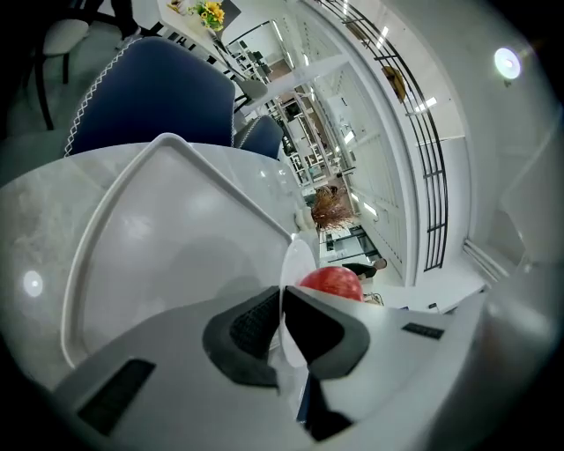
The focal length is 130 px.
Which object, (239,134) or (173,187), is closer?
(173,187)

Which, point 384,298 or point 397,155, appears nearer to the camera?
point 397,155

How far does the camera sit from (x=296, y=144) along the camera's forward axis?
223.6cm

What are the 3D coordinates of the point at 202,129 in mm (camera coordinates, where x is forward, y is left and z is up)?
(276, 208, 248)

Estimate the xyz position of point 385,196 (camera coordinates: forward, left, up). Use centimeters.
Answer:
(316.0, -292.9, 74.7)

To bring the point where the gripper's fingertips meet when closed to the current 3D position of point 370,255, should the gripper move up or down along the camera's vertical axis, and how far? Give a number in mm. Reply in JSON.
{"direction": "down", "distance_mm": 1141}

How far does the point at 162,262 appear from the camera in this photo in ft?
0.360

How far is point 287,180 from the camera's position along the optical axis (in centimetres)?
73.8

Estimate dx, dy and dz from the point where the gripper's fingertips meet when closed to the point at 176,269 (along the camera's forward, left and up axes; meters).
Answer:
(0.011, 0.124, 0.002)

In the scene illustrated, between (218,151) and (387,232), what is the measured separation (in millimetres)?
4941

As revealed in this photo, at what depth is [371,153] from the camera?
302.3 cm

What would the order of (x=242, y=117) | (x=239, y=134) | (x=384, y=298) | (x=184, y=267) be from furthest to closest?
1. (x=384, y=298)
2. (x=242, y=117)
3. (x=239, y=134)
4. (x=184, y=267)

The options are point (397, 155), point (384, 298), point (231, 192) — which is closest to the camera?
point (231, 192)

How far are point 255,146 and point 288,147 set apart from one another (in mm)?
4830

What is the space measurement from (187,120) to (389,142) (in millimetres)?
2813

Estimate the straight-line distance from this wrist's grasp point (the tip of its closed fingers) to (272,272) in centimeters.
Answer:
19.6

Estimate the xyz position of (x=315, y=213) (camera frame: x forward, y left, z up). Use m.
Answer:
(0.575, -0.148, 0.043)

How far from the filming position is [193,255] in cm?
14.6

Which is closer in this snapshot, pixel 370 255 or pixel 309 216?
pixel 309 216

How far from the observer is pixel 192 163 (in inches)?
6.68

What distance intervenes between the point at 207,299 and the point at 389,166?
3761mm

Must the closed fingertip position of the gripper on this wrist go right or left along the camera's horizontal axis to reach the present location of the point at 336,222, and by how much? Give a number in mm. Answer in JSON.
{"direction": "right", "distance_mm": 222}

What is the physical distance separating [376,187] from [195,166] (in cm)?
460.8

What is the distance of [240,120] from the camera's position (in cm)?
210.0

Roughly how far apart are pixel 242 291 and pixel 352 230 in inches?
242.59

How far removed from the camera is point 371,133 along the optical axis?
2.430m

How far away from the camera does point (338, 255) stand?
4618 mm
